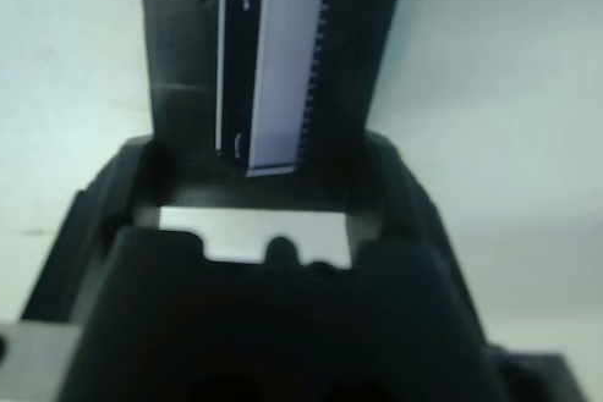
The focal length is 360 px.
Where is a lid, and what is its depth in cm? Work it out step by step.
Location: (274, 22)
Edges: (146, 26), (389, 26)
Span in pixels = 389 - 146 = 243 px
Physical span ≈ 5.4 cm
Distance = focal length · physical span / span in pixels = 360 · 5.4 / 243 = 8.0 cm
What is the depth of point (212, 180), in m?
0.101
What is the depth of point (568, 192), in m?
0.139
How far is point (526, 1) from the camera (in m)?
0.099
